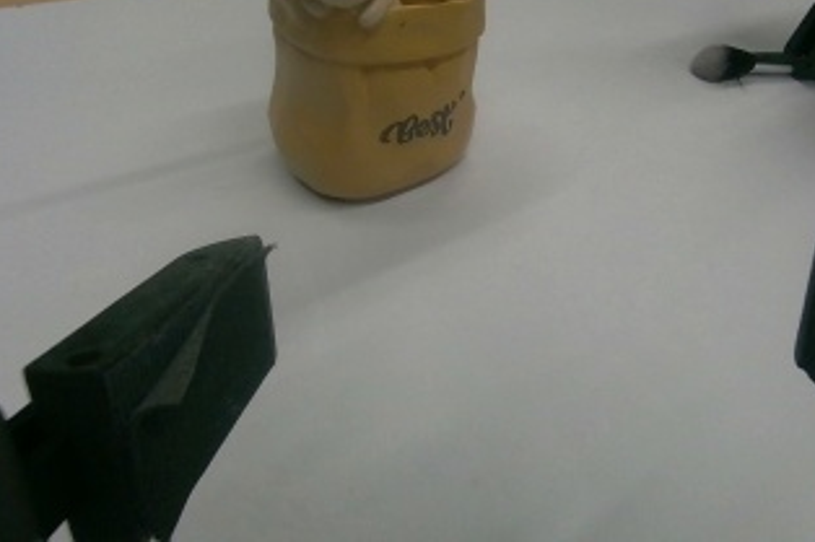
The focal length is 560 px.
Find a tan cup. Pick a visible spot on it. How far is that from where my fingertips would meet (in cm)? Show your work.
Where the fingertips would meet: at (532, 264), depth ≈ 11.2 cm
Tan cup: at (372, 97), depth ≈ 19.3 cm
Forward = object depth − fingertip depth = 19.3 − 11.2 = 8.1 cm
Right of the fingertips ≈ -4.7 cm
Down from the fingertips ≈ -5.2 cm
Straight-line distance = √(forward² + right² + down²) = √(8.1² + (-4.7)² + (-5.2)²) = 10.7 cm
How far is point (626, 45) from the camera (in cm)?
36.3
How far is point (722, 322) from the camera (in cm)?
20.1
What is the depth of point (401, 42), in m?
0.185
